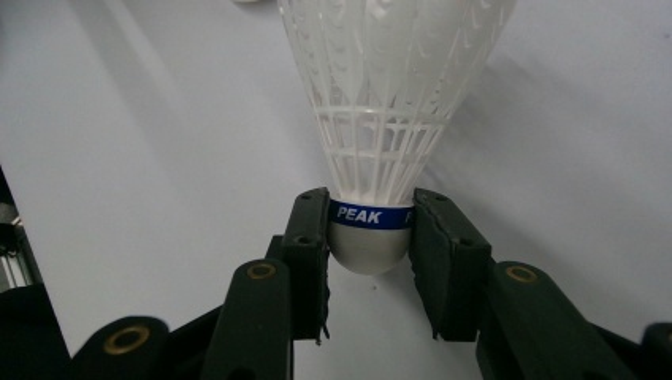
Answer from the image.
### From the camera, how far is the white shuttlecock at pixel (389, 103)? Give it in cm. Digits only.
6.9

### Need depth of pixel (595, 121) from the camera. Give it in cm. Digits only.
11.3

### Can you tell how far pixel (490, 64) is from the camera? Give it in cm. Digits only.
12.7

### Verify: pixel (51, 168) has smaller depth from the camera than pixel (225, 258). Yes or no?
no

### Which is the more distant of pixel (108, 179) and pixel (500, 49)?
pixel (108, 179)

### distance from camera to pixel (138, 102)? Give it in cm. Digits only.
18.0

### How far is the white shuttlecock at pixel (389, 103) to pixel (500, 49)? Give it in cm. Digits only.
8.5

